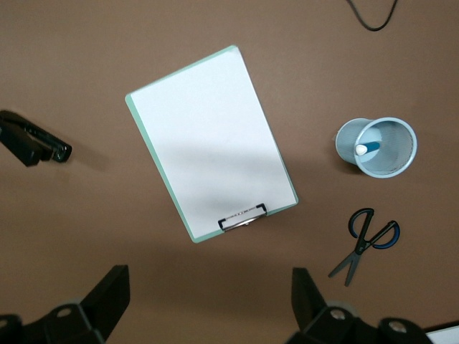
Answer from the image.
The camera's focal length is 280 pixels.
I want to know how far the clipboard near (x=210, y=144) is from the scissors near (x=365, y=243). 34.9 centimetres
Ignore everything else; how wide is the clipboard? 22.1 centimetres
